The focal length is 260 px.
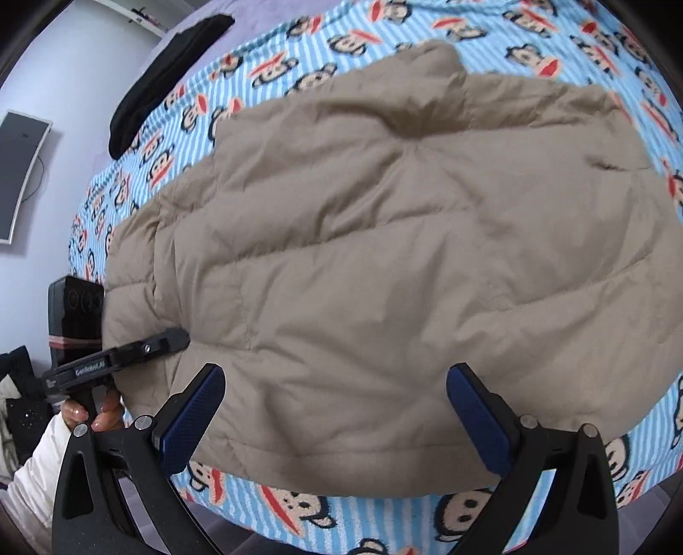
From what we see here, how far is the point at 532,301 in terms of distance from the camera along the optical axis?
112 millimetres

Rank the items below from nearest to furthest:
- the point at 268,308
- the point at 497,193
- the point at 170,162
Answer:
the point at 497,193
the point at 268,308
the point at 170,162

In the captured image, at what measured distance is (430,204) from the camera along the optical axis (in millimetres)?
150

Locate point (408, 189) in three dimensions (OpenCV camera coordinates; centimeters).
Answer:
(4.9, -6.6, 15.7)

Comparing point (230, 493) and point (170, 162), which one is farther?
point (170, 162)

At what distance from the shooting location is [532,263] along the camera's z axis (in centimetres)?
11.7

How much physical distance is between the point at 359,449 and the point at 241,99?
406 millimetres

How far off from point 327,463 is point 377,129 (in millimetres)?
230

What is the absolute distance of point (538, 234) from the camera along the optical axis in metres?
0.118

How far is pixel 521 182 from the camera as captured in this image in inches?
4.91

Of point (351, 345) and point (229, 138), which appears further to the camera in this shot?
point (229, 138)

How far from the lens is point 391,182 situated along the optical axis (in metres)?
0.162

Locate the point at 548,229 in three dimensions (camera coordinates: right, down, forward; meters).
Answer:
(0.130, -0.038, 0.116)

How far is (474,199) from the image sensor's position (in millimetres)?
138

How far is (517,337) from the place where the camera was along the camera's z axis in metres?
0.112

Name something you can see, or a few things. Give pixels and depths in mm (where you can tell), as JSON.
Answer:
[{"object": "monkey-print blanket", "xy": [384, 38]}, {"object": "tan quilted puffer jacket", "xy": [384, 265], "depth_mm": 153}]

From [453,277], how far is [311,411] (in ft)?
0.373

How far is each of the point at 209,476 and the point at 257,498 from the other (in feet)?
0.221
